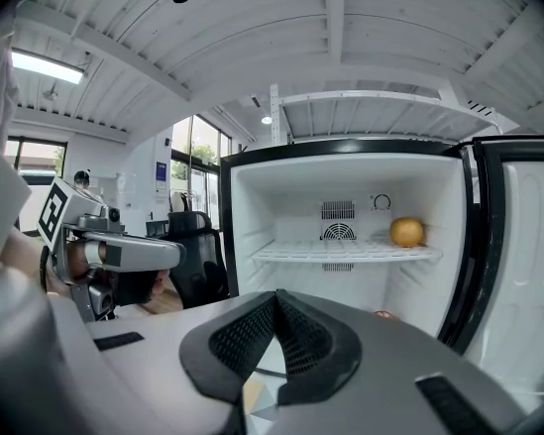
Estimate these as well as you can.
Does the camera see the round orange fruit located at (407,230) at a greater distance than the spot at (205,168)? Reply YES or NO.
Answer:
NO.
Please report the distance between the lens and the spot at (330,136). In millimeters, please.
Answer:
1240 millimeters.
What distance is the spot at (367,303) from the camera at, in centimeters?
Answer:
36.2 centimeters.
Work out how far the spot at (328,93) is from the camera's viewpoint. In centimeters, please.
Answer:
70.1 centimeters.
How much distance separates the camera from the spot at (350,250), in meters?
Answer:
0.266 meters.
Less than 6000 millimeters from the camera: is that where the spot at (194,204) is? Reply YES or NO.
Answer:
YES.
